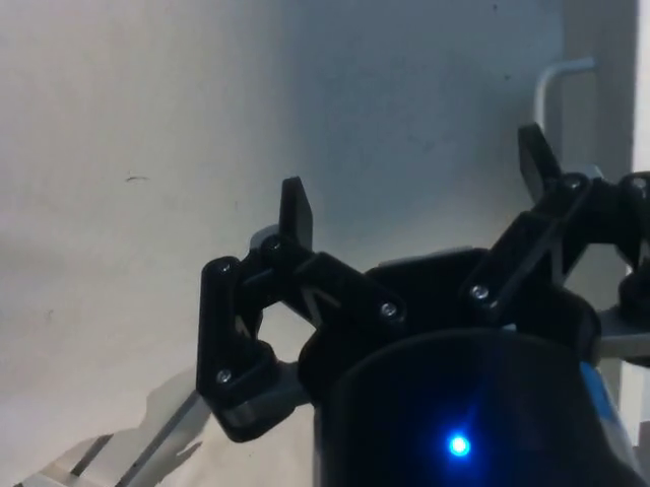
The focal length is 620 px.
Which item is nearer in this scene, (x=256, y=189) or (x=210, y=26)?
(x=210, y=26)

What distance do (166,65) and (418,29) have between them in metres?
0.201

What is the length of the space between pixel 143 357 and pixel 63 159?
172 millimetres

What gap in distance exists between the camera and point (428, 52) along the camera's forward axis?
50.7cm

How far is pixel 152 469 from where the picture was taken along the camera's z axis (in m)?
0.550

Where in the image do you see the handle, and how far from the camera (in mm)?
(540, 101), 545 mm

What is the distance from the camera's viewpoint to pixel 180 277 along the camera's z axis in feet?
1.665

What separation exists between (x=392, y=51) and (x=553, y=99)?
0.157m

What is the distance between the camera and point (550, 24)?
0.527m

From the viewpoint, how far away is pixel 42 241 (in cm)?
47.2

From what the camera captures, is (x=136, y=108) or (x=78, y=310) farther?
(x=78, y=310)

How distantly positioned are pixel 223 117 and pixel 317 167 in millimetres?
86

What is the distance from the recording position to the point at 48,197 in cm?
46.3

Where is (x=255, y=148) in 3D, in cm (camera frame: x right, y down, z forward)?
(-5.7, -8.5, 49.3)

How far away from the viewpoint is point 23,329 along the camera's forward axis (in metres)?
0.486

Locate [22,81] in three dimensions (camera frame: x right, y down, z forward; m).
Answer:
(-0.214, -0.121, 0.438)

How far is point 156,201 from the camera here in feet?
1.591

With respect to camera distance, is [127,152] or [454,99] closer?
[127,152]
